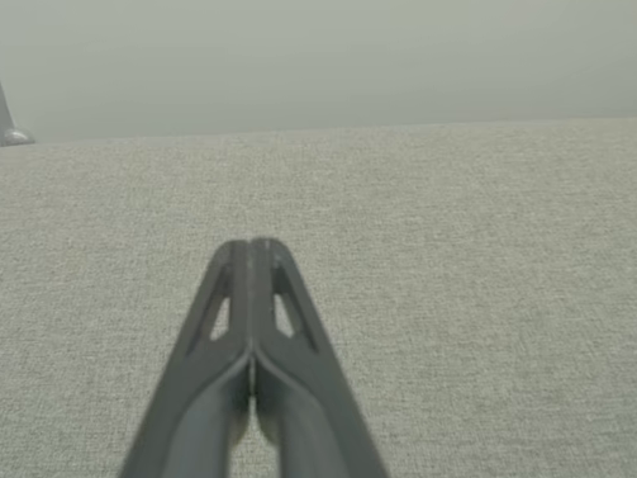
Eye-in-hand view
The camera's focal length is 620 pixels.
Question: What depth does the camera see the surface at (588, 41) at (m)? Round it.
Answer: 0.68 meters

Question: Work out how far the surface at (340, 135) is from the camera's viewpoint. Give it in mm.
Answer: 473 millimeters

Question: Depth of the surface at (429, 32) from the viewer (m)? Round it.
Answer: 0.67 meters

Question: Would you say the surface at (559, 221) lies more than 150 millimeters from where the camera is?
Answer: yes

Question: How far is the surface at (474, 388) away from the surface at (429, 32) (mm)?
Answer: 487 millimeters

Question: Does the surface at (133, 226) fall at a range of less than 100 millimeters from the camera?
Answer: no

